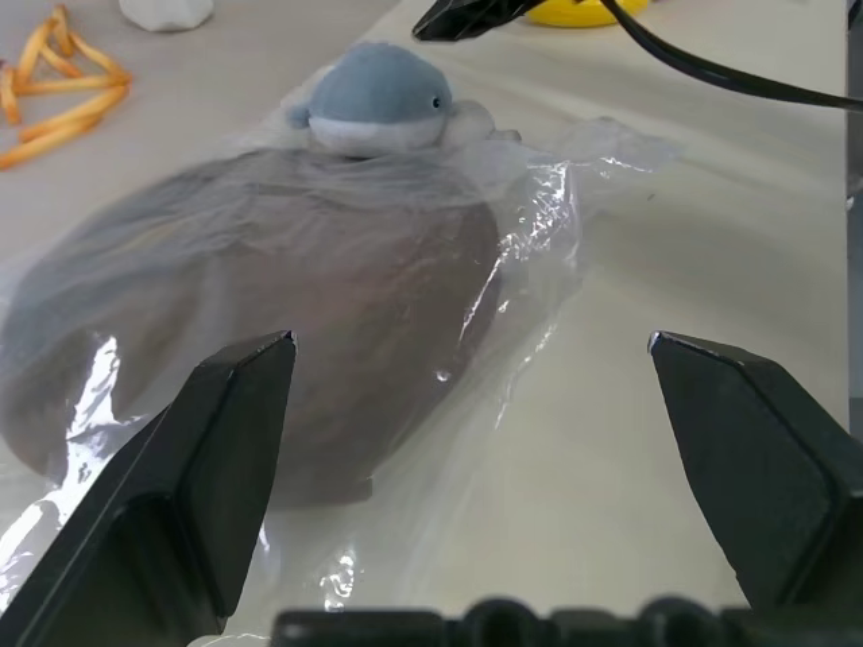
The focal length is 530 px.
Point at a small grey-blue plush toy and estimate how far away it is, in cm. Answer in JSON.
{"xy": [384, 101], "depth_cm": 29.1}
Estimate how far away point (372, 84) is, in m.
0.290
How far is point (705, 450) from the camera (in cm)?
8.4
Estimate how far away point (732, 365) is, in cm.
7.6
